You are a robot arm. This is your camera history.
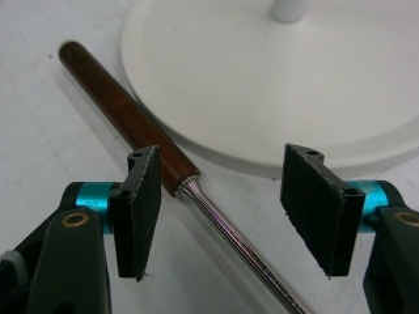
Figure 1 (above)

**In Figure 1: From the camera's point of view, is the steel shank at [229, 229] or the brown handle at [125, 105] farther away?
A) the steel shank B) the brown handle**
B

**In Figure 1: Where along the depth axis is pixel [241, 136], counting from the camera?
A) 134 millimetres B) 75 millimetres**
A

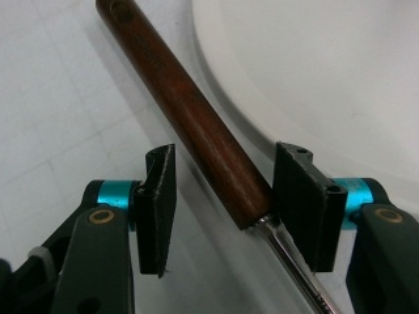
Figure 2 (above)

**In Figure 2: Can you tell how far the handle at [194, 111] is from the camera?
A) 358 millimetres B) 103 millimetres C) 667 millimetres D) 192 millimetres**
B

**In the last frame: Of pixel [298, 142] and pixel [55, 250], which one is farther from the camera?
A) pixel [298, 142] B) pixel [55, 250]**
A

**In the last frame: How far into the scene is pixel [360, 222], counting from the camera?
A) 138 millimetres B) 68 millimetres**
B

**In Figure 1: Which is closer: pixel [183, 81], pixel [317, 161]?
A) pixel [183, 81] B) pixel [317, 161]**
B

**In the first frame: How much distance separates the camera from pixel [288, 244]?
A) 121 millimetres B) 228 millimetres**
A

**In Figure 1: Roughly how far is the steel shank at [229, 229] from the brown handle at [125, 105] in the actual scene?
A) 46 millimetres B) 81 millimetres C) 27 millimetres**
B

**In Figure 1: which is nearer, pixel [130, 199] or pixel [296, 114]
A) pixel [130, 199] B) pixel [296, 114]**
A

